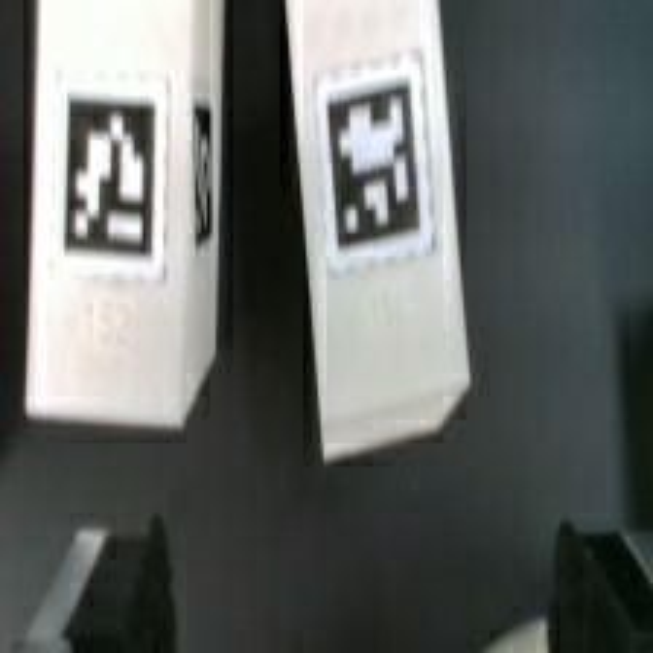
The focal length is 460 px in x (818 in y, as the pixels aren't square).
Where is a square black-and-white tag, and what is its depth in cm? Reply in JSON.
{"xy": [371, 126], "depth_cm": 10.8}
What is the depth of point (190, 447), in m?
0.139
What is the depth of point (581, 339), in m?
0.143
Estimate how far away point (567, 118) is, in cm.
14.4
